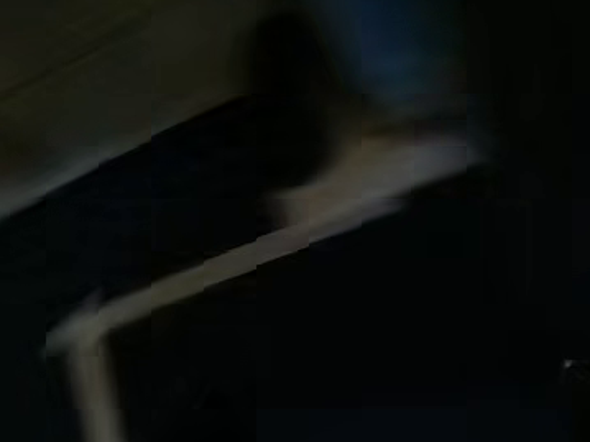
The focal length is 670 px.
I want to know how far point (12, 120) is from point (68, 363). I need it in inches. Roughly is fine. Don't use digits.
Fourteen inches.

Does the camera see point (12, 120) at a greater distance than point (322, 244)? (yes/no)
Yes.

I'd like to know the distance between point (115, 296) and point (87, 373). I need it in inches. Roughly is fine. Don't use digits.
Three inches.

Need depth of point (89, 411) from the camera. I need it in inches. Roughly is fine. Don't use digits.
Twenty-seven inches.

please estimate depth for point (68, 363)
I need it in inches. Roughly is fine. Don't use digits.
Twenty-eight inches.

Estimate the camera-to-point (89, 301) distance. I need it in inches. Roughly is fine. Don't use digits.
Twenty-nine inches.

